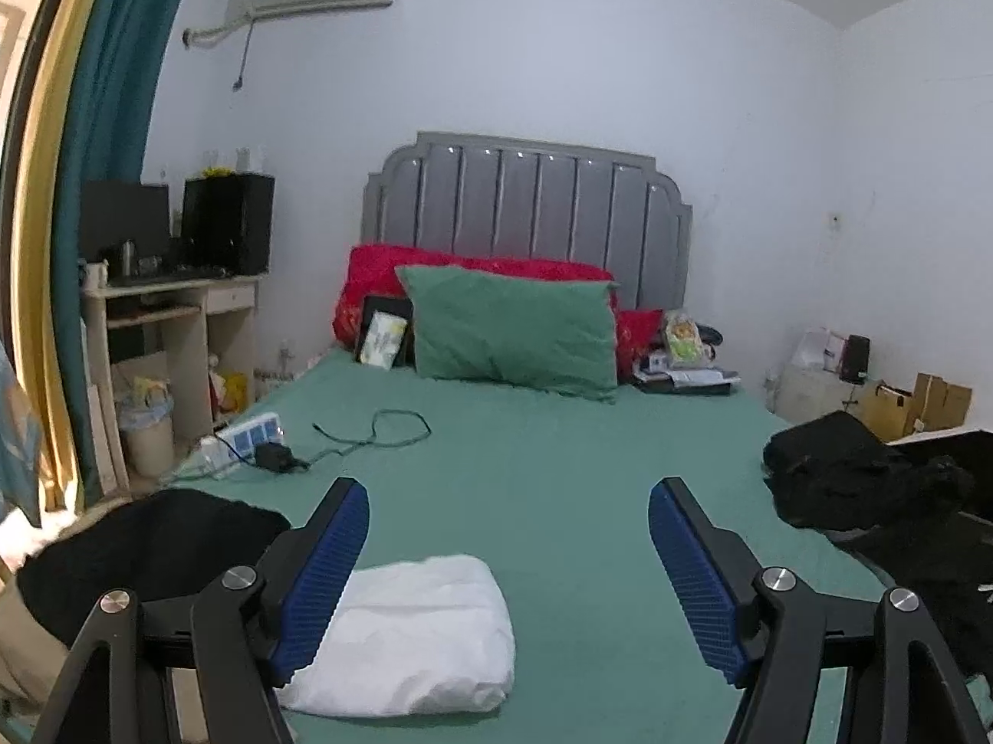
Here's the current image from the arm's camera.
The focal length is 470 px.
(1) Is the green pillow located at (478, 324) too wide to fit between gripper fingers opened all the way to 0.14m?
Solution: Yes.
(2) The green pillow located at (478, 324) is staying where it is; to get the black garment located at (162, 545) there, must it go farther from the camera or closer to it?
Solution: Farther.
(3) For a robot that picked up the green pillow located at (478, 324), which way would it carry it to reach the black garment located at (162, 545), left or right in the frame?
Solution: Left.
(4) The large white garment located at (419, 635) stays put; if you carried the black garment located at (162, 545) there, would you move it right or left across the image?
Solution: Right.
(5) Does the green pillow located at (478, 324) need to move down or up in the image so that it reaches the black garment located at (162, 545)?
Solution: Down.
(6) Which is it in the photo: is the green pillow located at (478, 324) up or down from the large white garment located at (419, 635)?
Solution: Up.
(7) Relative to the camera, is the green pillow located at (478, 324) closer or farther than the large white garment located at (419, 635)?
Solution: Farther.
